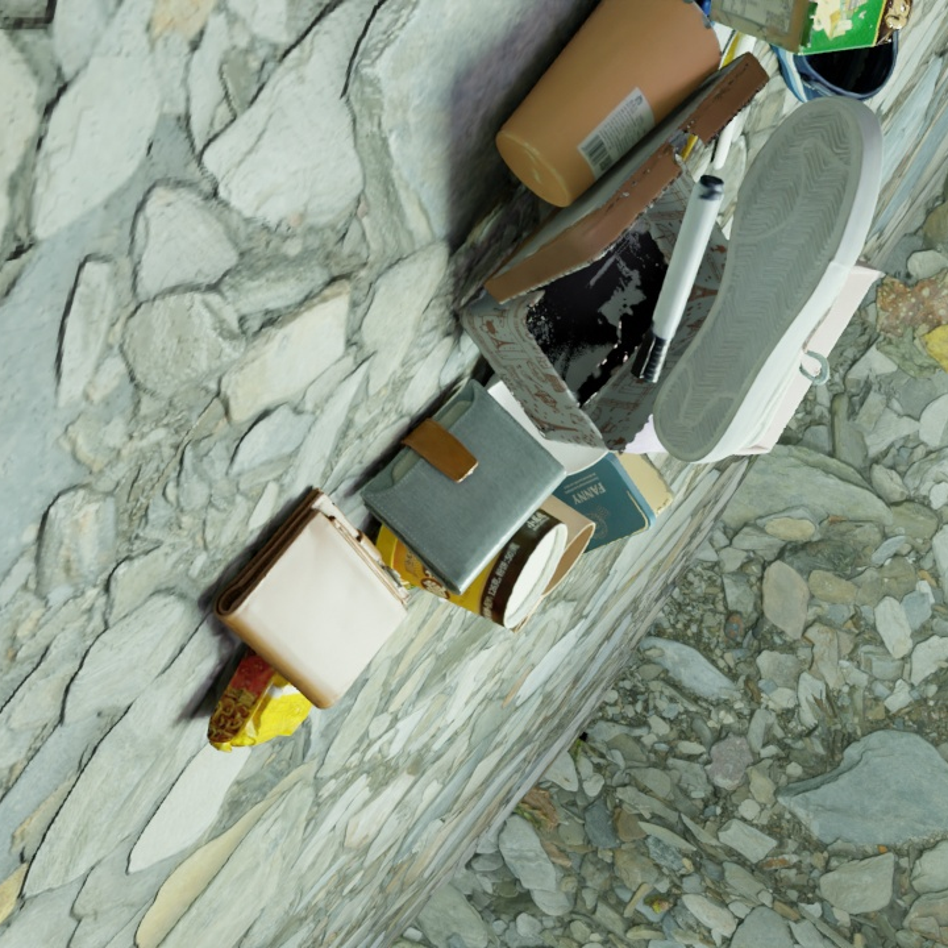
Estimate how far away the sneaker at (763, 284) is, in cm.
75.8
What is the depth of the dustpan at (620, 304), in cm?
103.0
